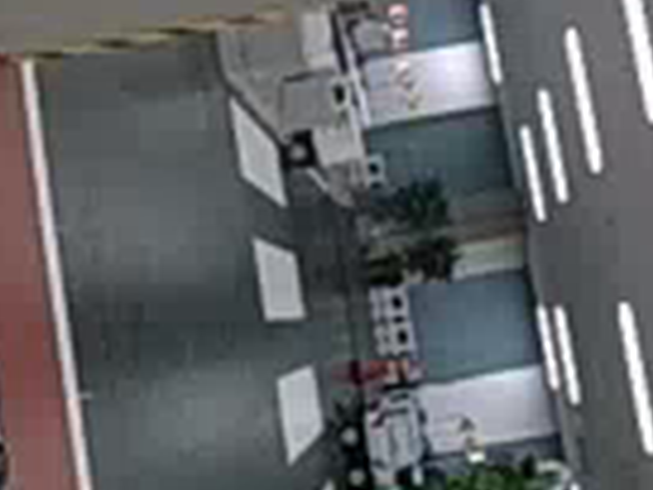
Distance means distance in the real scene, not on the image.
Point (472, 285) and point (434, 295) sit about 0.42 m from each other.
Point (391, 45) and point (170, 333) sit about 6.48 m from each other.
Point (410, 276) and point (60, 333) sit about 7.86 m from each other.
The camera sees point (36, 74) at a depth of 3.42 m.
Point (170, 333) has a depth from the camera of 4.47 m.
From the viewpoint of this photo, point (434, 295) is 10.94 m away.
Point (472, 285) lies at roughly 10.84 m from the camera.
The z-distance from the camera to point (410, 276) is 10.89 m.
